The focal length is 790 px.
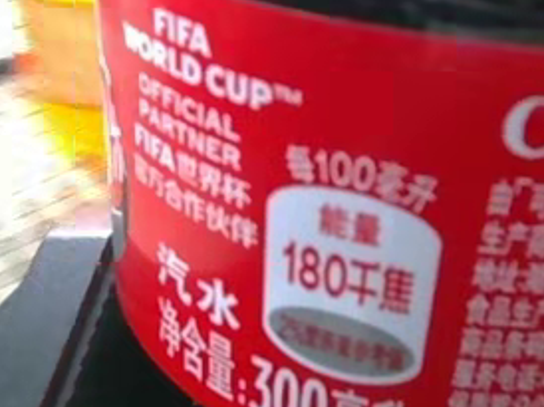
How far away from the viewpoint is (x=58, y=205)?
0.251 m

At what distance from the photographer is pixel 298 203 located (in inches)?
2.03

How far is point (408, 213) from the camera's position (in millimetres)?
50

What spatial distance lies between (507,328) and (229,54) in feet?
0.084

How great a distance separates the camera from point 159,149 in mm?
56

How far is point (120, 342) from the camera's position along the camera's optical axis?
6.9 centimetres

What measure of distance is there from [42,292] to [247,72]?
3.1cm

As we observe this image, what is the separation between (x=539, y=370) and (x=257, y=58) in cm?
2.8

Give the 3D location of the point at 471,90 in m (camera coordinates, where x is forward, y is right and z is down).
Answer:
(0.047, 0.012, -0.007)

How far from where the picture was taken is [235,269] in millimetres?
55

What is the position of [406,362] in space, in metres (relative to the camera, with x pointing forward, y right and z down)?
(0.053, 0.009, 0.011)

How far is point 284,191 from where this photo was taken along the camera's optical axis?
0.170ft

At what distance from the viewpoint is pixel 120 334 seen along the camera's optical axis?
6.9 centimetres

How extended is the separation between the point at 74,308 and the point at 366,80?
0.111ft

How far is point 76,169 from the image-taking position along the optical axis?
10.42 inches

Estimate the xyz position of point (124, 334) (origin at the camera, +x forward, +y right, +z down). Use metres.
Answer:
(0.069, -0.013, 0.011)
